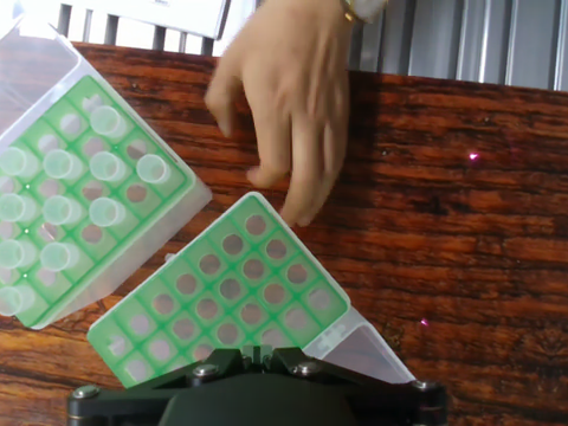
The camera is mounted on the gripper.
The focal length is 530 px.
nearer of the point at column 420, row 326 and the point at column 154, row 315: The point at column 154, row 315
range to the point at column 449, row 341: 42.7 centimeters
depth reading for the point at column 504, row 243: 43.1 centimeters
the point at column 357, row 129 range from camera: 43.3 centimeters
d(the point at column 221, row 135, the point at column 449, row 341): 24.4 centimeters
